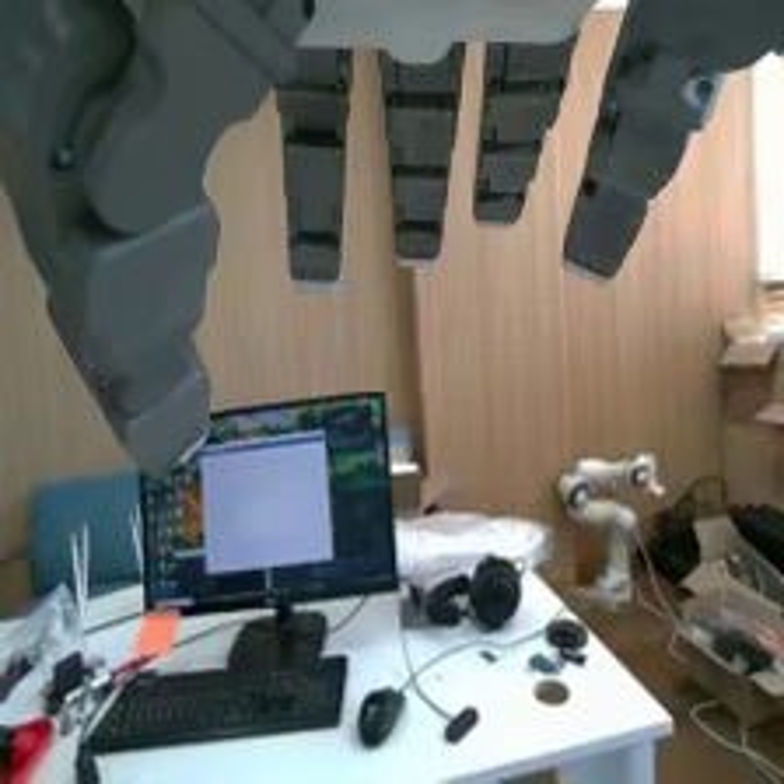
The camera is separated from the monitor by 102.4 cm.
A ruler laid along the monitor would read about 53.5 cm.
